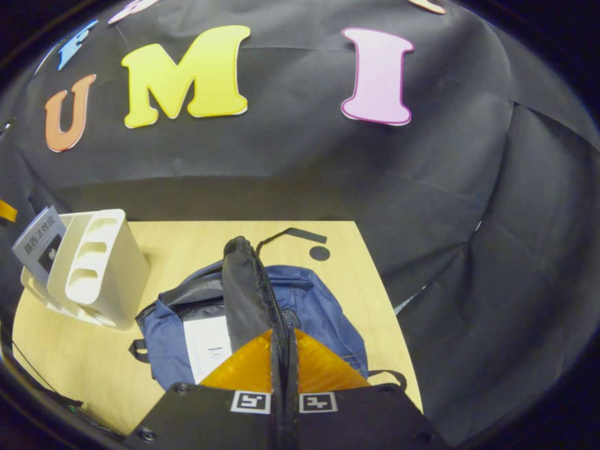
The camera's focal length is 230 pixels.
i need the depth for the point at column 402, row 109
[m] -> 0.445
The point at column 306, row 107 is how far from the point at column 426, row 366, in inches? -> 42.8
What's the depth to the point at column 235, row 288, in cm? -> 17.8
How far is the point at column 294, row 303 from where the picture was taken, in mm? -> 424
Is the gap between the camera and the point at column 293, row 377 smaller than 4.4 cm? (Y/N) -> N.
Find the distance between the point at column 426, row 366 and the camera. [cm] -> 66.2
